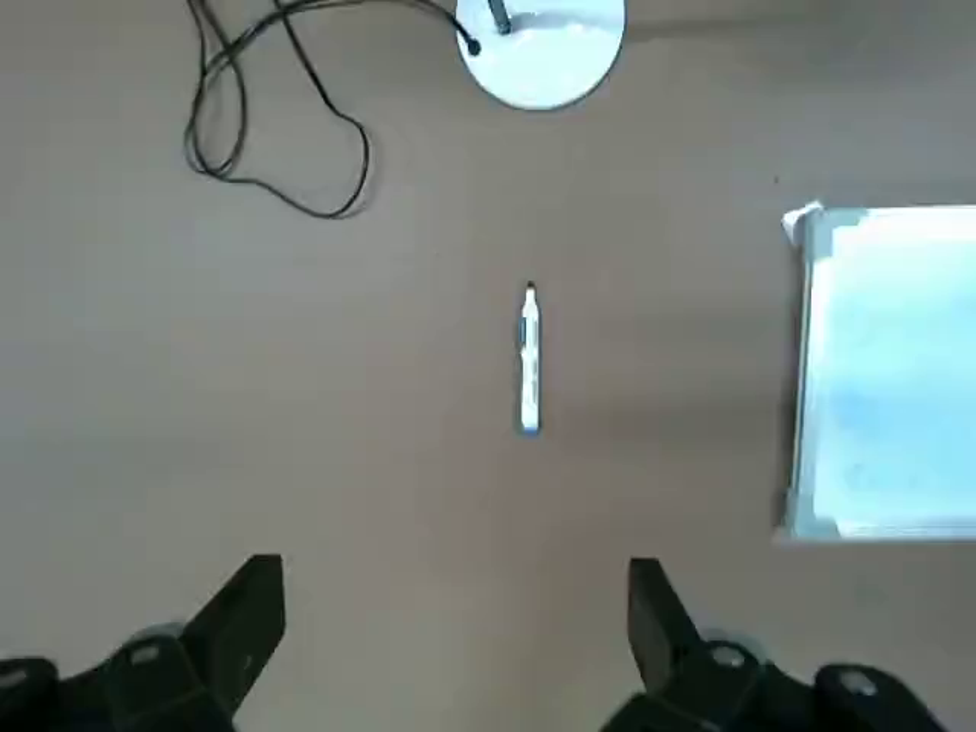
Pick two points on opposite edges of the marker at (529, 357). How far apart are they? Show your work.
Physical span ≈ 13.7 cm
Edges: (529, 282), (529, 433)
Apparent span = 433 − 282 = 151 px
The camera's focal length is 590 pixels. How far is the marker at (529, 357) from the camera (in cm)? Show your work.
Distance from the camera = focal length × physical span ÷ apparent span = 590 × 13.7 ÷ 151 = 53.5 cm
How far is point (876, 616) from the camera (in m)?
0.56
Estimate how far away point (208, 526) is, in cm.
57.8
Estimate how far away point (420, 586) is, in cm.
57.7
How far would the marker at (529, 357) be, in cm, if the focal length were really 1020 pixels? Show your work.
Distance from the camera = focal length × physical span ÷ apparent span = 1020 × 13.7 ÷ 151 = 92.5 cm
